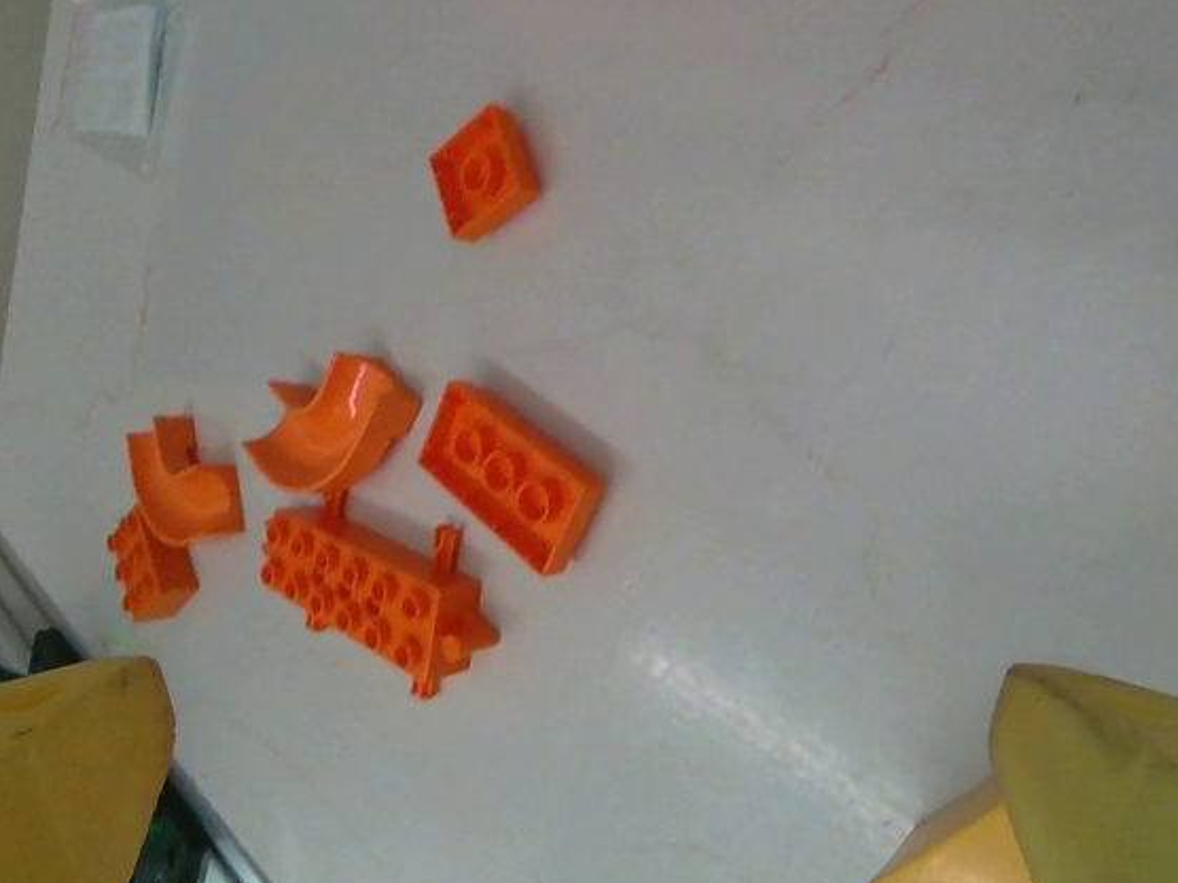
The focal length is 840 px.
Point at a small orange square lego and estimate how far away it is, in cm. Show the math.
Pixel: (482, 166)
Opposite edges: (466, 123), (501, 222)
Size in pixels = sqrt((501 - 466)^2 + (222 - 123)^2) = 105 px
True size ≈ 3.4 cm
Depth = focal length * true size / size in pixels = 840 * 3.4 / 105 = 27.2 cm
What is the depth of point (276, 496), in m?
0.350
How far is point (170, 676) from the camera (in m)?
0.408
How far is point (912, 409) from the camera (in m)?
0.189
